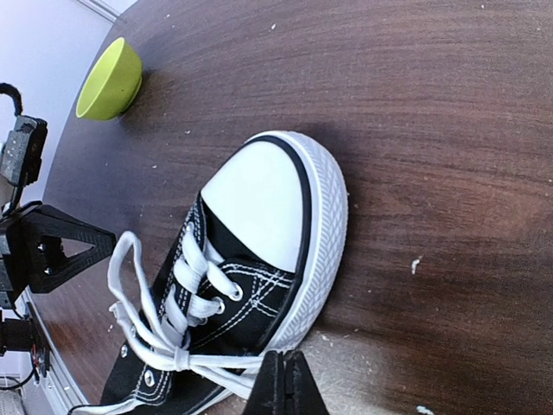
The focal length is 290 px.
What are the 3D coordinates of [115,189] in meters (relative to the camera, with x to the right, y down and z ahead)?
(-0.179, -0.017, 0.283)

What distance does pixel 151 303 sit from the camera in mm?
142

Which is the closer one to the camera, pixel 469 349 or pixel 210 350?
pixel 469 349

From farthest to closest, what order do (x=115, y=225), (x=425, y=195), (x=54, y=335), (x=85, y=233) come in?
(x=54, y=335)
(x=115, y=225)
(x=85, y=233)
(x=425, y=195)

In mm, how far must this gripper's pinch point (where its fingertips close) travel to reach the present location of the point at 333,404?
58

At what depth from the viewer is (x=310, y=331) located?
0.452 feet

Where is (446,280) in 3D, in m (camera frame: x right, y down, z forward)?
(0.072, 0.032, 0.111)

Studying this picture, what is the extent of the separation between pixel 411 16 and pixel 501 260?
151mm

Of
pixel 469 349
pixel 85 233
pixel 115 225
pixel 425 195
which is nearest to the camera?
pixel 469 349

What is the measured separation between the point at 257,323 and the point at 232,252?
0.035 metres

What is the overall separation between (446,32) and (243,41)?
0.166 m

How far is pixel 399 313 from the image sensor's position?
0.118m

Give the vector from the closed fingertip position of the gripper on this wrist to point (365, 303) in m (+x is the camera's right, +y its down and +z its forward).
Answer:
(0.038, -0.009, 0.035)

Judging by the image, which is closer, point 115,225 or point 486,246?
point 486,246

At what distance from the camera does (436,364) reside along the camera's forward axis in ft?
0.337

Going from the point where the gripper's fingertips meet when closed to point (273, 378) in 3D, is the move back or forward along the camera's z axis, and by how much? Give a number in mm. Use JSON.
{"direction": "back", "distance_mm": 19}

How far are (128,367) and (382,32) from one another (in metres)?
0.265

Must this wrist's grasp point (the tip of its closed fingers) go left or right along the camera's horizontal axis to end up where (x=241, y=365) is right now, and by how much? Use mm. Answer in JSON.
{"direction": "left", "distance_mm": 19}

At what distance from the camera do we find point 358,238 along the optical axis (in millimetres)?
137

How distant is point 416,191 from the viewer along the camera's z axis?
127 millimetres

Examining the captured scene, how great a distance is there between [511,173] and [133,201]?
28.7 cm

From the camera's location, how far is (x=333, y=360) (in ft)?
0.419

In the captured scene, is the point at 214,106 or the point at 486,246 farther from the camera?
the point at 214,106

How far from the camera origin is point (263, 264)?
12.3 centimetres

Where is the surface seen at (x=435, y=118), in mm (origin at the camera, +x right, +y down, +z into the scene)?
(77, -43, 129)

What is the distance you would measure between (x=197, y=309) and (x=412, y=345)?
0.103 meters

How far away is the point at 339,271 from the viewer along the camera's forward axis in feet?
0.455
